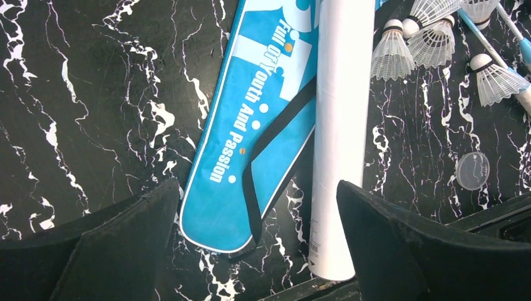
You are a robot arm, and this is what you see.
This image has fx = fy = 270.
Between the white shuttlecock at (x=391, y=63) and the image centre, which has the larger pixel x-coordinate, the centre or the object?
The object.
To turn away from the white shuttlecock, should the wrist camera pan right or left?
Left.
